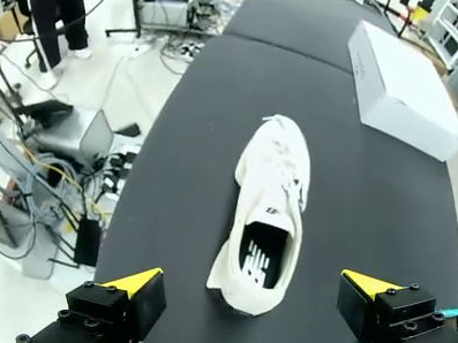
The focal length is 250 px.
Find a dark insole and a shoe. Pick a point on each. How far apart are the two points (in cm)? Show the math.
Dark insole: at (263, 242), depth ≈ 30.6 cm
Shoe: at (253, 271), depth ≈ 28.8 cm
Offset in the image plane ≈ 3.5 cm
Depth offset = 30.6 − 28.8 = 1.8 cm
Total distance = √(offset in the image plane² + depth offset²) = √(3.5² + 1.8²) = 3.9 cm
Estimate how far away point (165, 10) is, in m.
1.401
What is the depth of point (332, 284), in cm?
33.4
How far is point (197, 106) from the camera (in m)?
0.422
